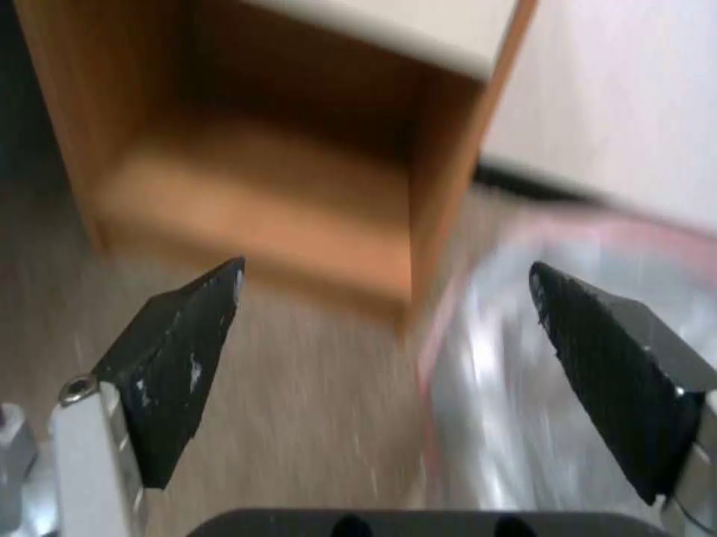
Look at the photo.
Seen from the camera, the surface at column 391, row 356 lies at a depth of 47 cm.
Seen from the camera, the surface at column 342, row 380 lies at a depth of 44 cm.
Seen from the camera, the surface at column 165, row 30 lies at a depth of 47 cm.
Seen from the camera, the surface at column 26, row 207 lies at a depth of 45 cm.
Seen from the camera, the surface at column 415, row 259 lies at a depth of 45 cm.
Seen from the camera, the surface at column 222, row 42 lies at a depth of 56 cm.
